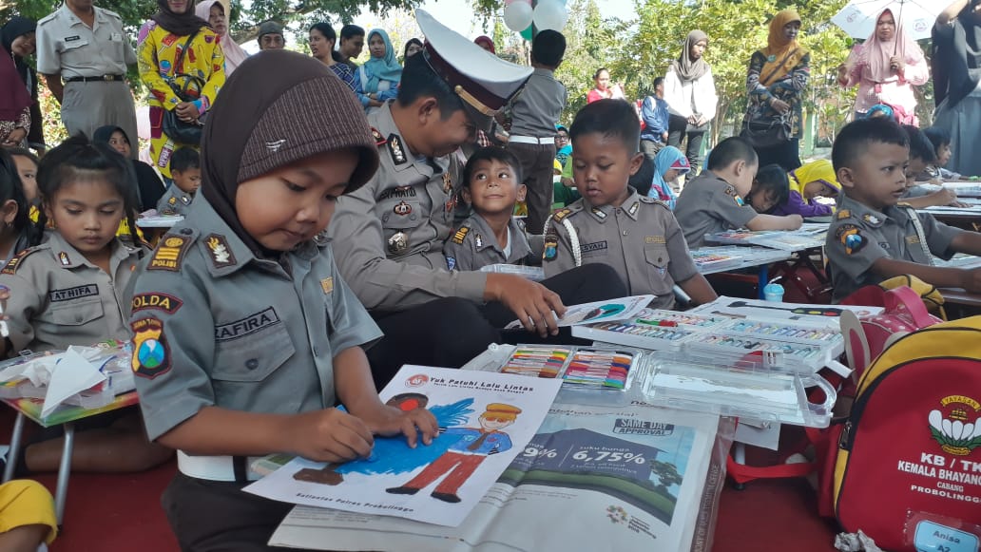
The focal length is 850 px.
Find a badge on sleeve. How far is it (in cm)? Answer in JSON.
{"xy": [149, 348], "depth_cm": 89.2}
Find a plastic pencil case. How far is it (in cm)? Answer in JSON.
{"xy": [736, 392], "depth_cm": 101.8}
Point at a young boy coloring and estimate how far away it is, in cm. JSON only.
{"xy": [620, 213], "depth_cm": 193.9}
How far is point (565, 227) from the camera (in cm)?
196.8
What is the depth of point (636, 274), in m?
1.92
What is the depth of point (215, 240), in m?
0.95
